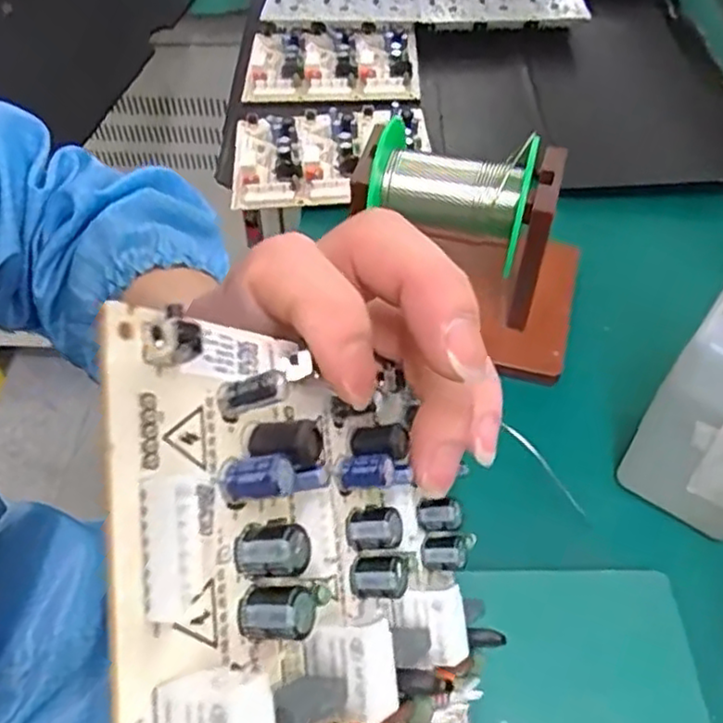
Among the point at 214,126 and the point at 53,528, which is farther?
the point at 214,126

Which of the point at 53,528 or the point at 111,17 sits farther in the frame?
the point at 111,17

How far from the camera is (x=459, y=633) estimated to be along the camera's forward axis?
0.177 m

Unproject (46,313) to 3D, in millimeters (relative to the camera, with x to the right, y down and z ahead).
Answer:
(-158, -24, 340)

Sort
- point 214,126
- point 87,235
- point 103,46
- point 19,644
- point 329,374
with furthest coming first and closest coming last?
point 214,126, point 103,46, point 19,644, point 87,235, point 329,374

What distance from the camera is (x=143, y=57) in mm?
685

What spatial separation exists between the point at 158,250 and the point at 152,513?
233 millimetres

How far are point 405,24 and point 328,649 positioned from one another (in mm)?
538

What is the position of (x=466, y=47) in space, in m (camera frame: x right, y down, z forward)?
(0.090, -0.269, 0.588)

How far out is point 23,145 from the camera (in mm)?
347

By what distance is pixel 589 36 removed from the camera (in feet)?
1.848

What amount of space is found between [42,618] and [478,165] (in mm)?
357

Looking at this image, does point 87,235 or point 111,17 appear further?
point 111,17

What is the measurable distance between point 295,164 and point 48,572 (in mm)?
304

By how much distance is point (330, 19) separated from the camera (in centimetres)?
57.3

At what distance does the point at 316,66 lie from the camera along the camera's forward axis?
52.8cm

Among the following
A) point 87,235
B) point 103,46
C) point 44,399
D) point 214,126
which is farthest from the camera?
point 44,399

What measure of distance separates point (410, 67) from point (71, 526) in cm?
41.7

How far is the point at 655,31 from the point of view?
1.879 feet

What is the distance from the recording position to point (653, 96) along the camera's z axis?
545 mm

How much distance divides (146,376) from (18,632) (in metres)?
0.354

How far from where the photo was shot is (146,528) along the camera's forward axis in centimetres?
11.1

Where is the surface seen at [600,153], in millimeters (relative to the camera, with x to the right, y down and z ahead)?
(200, -174, 574)
